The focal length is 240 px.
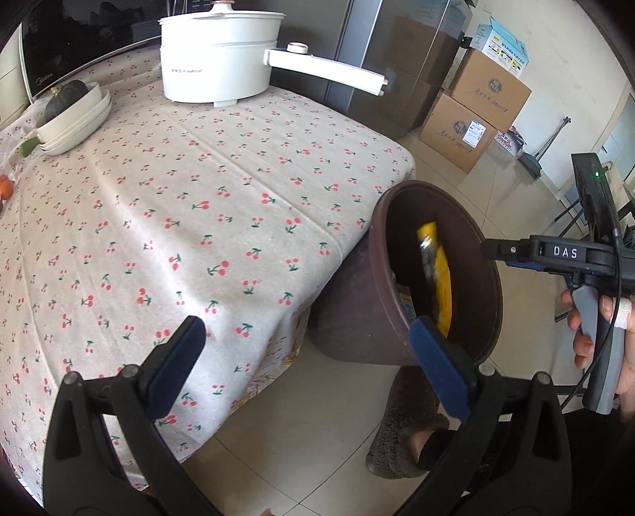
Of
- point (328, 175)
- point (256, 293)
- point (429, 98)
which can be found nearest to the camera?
point (256, 293)

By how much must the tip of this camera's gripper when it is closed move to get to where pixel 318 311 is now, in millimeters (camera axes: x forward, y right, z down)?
(257, 19, 65)

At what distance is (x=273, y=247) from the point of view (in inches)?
8.17

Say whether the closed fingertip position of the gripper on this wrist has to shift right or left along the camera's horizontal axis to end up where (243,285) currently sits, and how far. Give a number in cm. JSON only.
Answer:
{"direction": "left", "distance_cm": 4.8}

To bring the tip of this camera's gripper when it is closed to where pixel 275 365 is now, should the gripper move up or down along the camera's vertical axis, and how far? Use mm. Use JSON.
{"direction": "down", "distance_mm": 119}

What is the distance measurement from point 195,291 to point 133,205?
0.127 metres

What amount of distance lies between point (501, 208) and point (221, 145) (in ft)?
4.237

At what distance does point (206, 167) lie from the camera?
0.835 feet

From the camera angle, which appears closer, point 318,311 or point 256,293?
point 256,293

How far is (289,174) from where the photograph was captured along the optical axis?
0.269 metres

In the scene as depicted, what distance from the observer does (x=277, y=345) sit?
0.231 metres

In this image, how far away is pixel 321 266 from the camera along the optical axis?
20.9cm

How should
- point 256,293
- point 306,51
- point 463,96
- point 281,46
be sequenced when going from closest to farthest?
point 256,293, point 306,51, point 281,46, point 463,96

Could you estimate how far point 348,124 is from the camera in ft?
1.238

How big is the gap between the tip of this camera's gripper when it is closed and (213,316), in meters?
0.076

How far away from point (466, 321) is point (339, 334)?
21.4cm

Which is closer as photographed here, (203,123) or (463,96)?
(203,123)

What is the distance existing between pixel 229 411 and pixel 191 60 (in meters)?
0.463

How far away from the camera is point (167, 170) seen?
243 millimetres

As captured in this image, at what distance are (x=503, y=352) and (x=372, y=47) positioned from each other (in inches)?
35.75

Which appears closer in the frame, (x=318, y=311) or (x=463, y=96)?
(x=318, y=311)

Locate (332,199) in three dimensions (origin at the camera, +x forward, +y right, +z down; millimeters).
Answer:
(255, 27, -53)

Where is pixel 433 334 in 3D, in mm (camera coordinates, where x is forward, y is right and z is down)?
(88, 53, 35)

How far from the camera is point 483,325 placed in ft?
0.933

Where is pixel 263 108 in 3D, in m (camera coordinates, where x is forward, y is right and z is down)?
(0.367, -0.075, -0.244)

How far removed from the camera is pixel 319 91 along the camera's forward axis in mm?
515

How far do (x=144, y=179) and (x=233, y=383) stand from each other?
23.7 cm
